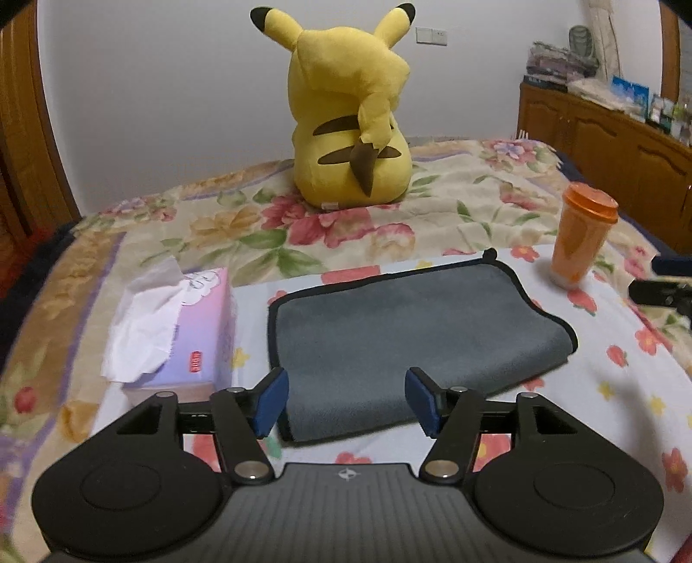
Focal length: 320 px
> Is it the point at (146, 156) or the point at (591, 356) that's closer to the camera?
the point at (591, 356)
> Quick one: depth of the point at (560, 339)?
10.7 inches
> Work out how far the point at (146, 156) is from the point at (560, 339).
67.8 inches
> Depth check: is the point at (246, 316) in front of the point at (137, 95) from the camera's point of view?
yes
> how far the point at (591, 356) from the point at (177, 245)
26.4 inches
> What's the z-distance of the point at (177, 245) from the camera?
21.2 inches
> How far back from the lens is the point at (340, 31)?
16.7 inches
